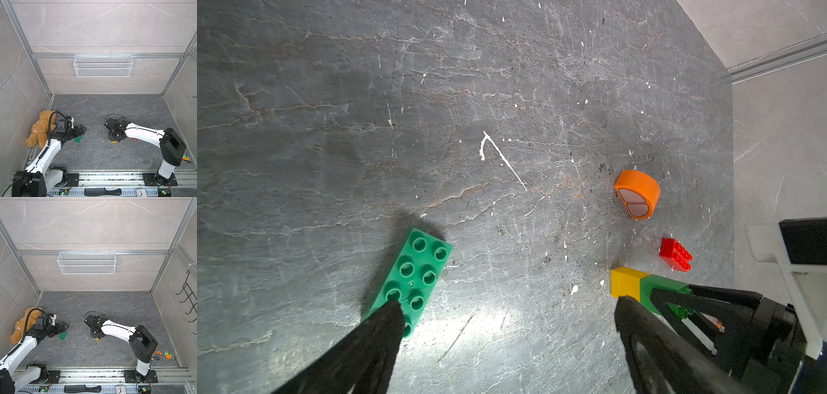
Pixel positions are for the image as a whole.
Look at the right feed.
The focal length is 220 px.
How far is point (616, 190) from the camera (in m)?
0.309
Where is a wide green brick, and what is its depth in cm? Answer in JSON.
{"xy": [413, 279], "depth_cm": 14.9}
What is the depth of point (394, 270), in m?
0.144
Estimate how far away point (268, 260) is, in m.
0.126
